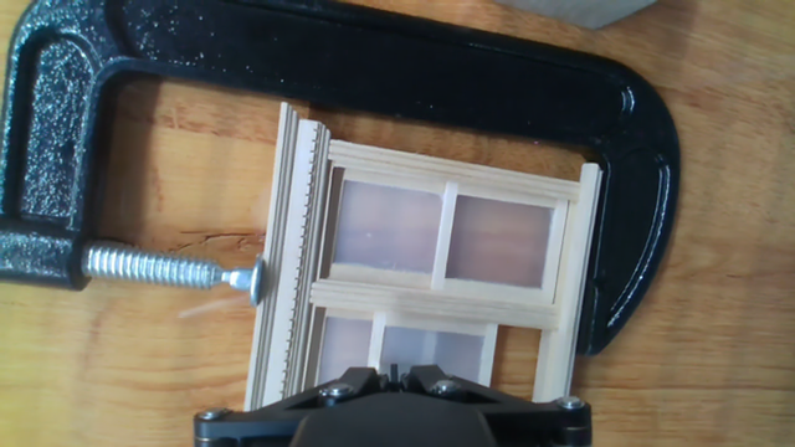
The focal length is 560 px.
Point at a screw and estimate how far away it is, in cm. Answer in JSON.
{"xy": [168, 268], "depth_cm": 23.3}
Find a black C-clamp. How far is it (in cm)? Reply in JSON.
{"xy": [372, 68], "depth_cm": 24.9}
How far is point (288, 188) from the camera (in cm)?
23.9
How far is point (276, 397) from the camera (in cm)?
25.0
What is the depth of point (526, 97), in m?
0.260
